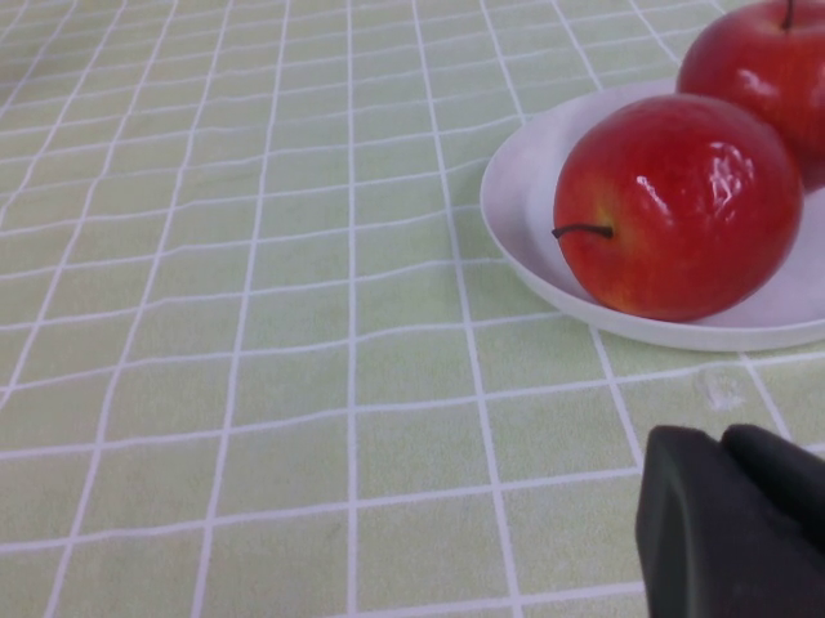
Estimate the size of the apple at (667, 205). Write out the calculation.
Physical size ≈ 8.2 cm
Opposite edges: (557, 185), (797, 229)
Size in the image = √((797 − 557)² + (229 − 185)²) = 244 px
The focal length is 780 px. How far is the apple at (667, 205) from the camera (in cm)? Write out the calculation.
Depth = focal length × physical size ÷ size in the image = 780 × 8.2 ÷ 244 = 26.2 cm
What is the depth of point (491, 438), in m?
0.274
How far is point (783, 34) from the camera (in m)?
0.291
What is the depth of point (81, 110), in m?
0.535
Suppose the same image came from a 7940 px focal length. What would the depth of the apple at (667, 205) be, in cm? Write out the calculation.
Depth = focal length × physical size ÷ size in the image = 7940 × 8.2 ÷ 244 = 266.8 cm
